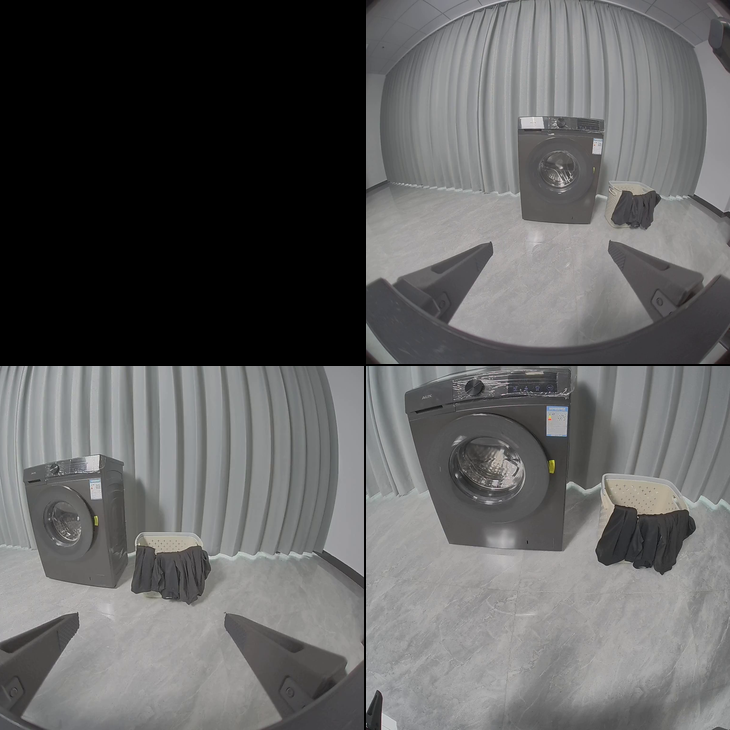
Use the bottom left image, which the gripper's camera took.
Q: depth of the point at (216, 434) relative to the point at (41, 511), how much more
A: By about 41.0 cm.
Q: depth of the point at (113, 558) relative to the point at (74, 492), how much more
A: By about 27.3 cm.
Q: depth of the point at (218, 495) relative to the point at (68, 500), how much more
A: By about 60.9 cm.
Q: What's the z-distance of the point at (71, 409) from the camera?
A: It's roughly 87.8 cm from the lens.
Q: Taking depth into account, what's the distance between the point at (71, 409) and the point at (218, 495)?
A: I'd say 159.3 cm.
